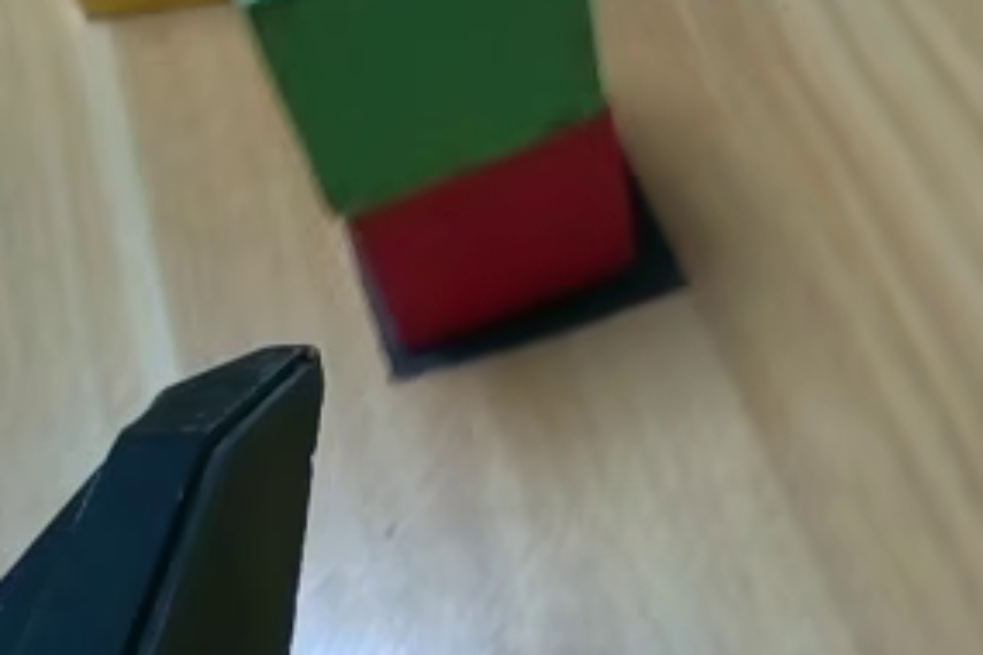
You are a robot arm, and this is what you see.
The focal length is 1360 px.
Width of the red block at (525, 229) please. About 1.6 inches
